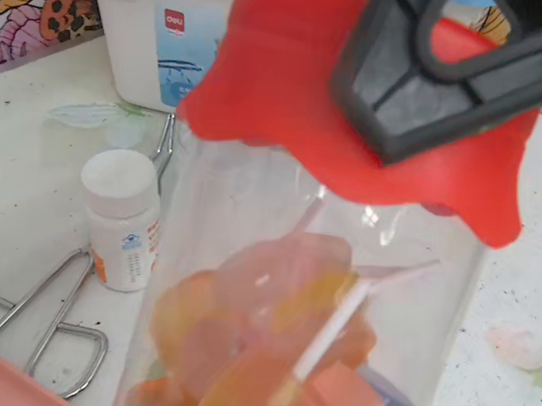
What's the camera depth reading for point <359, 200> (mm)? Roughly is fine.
84
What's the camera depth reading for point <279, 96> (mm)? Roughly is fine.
86
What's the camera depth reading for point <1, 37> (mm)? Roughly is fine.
567
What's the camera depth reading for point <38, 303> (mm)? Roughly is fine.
366
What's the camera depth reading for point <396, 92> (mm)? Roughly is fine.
77
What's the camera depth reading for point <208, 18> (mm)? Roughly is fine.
427
